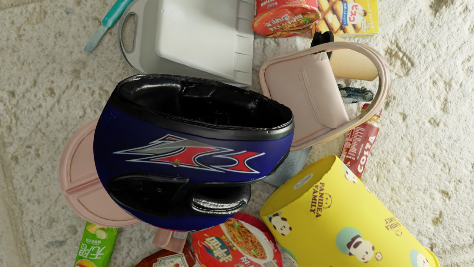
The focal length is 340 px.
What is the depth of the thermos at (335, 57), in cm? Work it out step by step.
Edge pixels: (313, 35), (372, 80)
Physical size across the line of sight ≈ 15.6 cm
Size in the image = sqrt((372 - 313)^2 + (80 - 35)^2) = 74 px
Distance from the camera = focal length * physical size / size in the image = 340 * 15.6 / 74 = 71.7 cm
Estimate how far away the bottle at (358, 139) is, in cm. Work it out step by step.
Edge pixels: (381, 108), (356, 175)
Physical size across the line of sight ≈ 15.3 cm
Size in the image = sqrt((381 - 356)^2 + (175 - 108)^2) = 72 px
Distance from the camera = focal length * physical size / size in the image = 340 * 15.3 / 72 = 72.2 cm
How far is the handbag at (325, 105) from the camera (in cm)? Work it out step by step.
Edge pixels: (263, 94), (381, 55)
Physical size across the line of sight ≈ 23.6 cm
Size in the image = sqrt((381 - 263)^2 + (94 - 55)^2) = 124 px
Distance from the camera = focal length * physical size / size in the image = 340 * 23.6 / 124 = 64.7 cm
